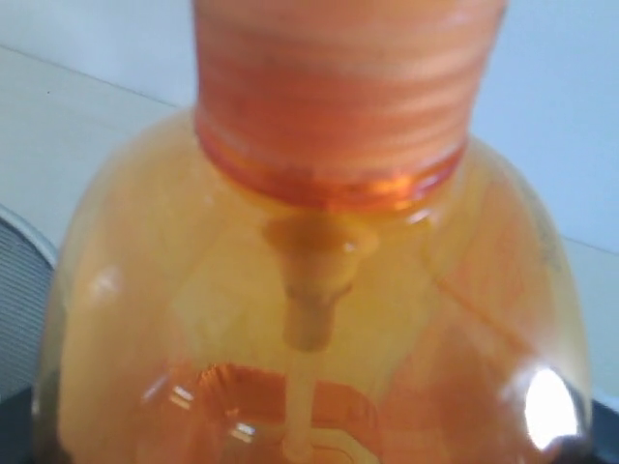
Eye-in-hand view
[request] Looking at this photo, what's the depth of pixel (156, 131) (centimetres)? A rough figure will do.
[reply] 39
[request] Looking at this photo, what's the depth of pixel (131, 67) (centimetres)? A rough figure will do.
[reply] 41
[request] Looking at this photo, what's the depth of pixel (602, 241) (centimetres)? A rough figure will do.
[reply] 44
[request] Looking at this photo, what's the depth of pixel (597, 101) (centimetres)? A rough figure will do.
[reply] 35
